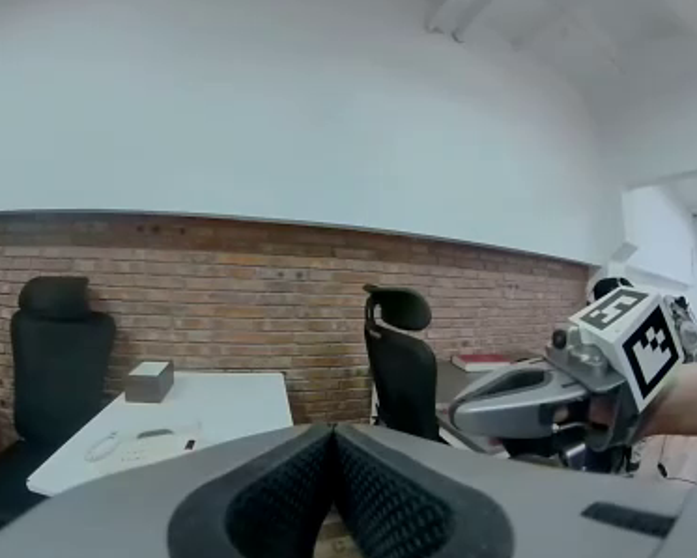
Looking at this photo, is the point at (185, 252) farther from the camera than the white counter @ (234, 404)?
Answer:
yes
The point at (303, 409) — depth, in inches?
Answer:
51.2 in
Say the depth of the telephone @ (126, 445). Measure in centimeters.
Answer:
49.3 cm
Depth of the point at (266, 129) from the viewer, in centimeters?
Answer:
112.0 cm
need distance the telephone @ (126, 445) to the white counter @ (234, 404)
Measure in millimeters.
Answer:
403 mm
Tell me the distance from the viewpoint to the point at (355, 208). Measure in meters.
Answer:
1.256 m
